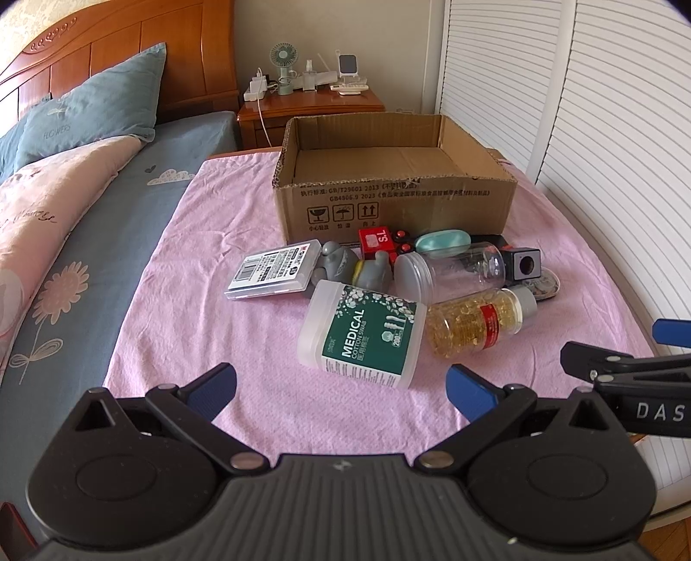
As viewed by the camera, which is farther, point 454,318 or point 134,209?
point 134,209

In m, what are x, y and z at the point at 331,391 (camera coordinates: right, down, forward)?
(-0.007, 0.075, 0.230)

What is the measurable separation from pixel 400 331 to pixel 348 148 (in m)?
0.38

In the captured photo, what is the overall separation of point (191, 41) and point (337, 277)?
115.1 centimetres

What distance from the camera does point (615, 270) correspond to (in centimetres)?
44.9

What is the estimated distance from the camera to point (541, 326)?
0.857 feet

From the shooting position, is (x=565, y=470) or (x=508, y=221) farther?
(x=508, y=221)

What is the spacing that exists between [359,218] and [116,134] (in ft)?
3.01

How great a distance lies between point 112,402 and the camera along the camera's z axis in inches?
2.76

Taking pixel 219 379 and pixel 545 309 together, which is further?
pixel 545 309

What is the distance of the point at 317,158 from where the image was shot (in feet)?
1.51

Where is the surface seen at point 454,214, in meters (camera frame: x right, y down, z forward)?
(0.118, -0.079, 0.314)

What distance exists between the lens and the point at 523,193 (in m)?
0.42

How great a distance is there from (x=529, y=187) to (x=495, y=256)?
0.28 m

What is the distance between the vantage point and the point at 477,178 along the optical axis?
28.4cm

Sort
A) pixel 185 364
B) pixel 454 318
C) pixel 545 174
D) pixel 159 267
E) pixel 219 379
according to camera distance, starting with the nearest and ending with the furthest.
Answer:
pixel 219 379 < pixel 454 318 < pixel 185 364 < pixel 159 267 < pixel 545 174

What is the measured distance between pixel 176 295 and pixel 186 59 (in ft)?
3.49

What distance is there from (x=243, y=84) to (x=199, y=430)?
136.1cm

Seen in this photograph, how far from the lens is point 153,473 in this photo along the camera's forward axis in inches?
1.93

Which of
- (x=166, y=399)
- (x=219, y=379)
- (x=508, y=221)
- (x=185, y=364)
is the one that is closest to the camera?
(x=166, y=399)

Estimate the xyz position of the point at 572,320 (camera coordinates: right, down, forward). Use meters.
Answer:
(0.234, 0.031, 0.265)

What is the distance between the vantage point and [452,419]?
0.690 ft

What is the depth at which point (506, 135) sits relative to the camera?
0.80 meters
